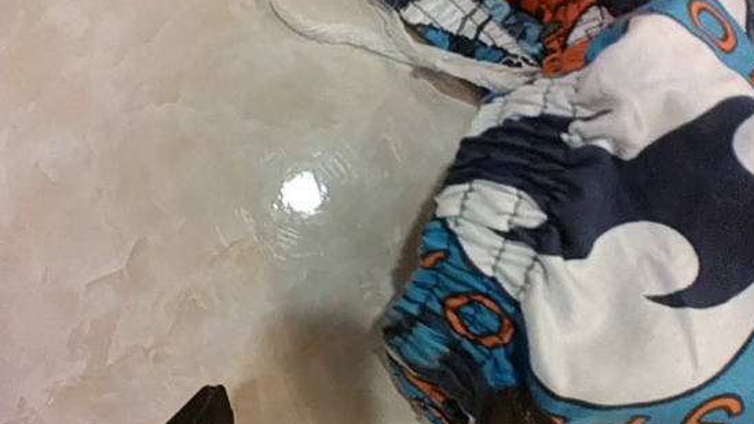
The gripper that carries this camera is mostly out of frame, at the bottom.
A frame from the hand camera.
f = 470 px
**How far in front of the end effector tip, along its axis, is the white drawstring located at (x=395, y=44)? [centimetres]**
11.2 centimetres

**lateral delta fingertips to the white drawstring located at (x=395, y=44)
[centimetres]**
right: 1.2 centimetres

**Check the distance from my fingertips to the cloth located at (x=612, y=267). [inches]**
2.5 inches

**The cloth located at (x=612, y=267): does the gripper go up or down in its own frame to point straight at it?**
up

